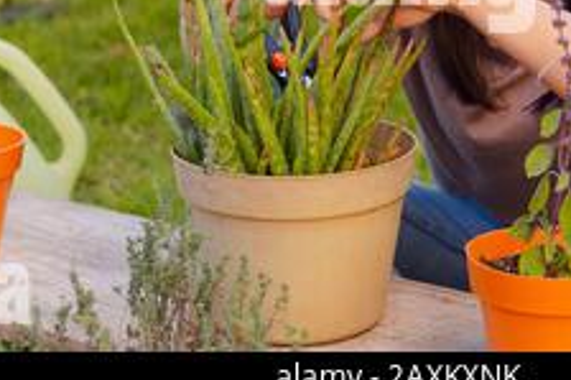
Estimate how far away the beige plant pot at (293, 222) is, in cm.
164.5
